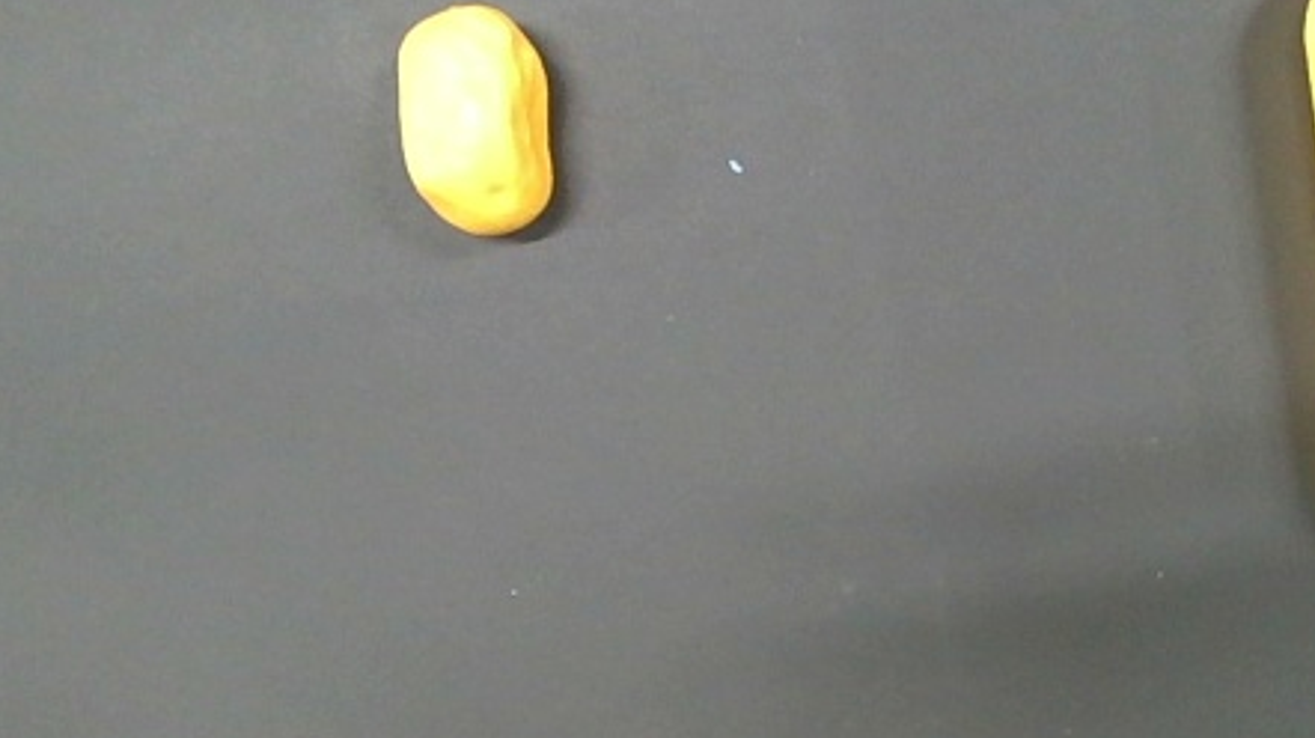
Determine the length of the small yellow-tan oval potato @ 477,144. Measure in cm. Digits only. 9.3
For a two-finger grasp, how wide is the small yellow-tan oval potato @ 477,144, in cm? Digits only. 5.8
